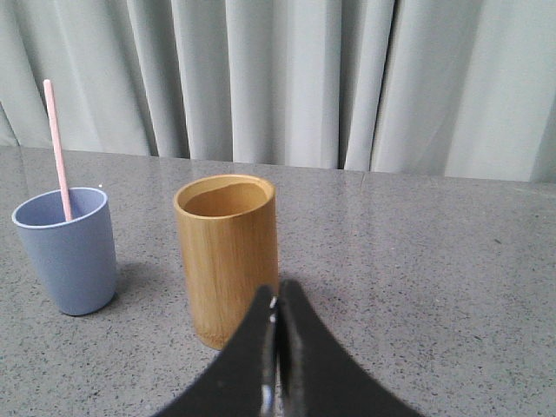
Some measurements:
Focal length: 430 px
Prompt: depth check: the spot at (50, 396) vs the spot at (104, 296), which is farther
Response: Between the spot at (50, 396) and the spot at (104, 296), the more distant from the lens is the spot at (104, 296).

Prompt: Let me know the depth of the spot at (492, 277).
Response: In this image, the depth of the spot at (492, 277) is roughly 44.1 cm.

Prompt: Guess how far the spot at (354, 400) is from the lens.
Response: The camera sees the spot at (354, 400) at a depth of 6.3 cm.

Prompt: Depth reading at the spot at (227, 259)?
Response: The camera sees the spot at (227, 259) at a depth of 31.6 cm.

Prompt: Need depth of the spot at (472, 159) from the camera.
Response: The spot at (472, 159) sits 68.7 cm from the camera.

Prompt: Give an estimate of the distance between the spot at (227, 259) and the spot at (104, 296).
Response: A string stretched from the spot at (227, 259) to the spot at (104, 296) would measure 16.6 cm.

